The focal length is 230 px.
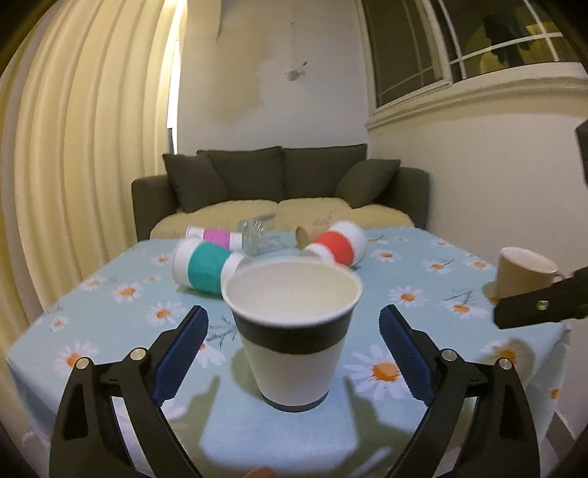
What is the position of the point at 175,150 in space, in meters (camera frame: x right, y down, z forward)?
(-0.895, -0.718, 1.424)

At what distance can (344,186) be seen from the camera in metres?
1.134

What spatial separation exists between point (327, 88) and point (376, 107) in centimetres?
36.1

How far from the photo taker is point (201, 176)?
1045 mm

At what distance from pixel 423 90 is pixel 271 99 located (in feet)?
3.199

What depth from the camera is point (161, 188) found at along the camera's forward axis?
875 millimetres

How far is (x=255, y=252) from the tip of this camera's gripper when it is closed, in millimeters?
294

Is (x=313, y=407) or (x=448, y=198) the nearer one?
(x=313, y=407)

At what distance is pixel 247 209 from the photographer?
3.289 feet

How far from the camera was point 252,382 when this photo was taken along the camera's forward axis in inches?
5.93

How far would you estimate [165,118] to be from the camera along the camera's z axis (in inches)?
50.50

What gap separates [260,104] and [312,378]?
5.221 feet

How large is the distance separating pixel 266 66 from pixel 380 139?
3.085 feet

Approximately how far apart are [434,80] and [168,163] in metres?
1.286

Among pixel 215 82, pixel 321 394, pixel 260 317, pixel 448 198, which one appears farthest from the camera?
pixel 215 82

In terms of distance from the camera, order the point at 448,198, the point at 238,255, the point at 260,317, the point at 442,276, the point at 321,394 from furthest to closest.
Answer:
1. the point at 448,198
2. the point at 442,276
3. the point at 238,255
4. the point at 321,394
5. the point at 260,317

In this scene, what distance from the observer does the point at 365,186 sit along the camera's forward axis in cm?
101.0

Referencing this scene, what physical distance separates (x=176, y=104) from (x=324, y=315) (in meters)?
1.782

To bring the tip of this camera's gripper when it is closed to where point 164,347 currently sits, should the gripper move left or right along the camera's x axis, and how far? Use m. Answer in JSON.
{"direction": "left", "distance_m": 0.051}

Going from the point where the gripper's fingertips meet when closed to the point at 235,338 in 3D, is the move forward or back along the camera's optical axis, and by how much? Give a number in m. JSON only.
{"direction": "forward", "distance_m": 0.070}

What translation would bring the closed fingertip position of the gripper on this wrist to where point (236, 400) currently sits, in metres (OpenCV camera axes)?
(-0.043, 0.077, 0.002)

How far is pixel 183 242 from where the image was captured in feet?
0.889

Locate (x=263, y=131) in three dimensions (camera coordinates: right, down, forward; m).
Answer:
(-0.213, -0.765, 1.366)

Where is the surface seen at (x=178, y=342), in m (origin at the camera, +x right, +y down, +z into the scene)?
(-0.047, 0.039, 0.077)

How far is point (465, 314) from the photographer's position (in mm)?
206

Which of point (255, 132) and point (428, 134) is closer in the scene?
point (428, 134)

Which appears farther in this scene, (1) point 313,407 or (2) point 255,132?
(2) point 255,132
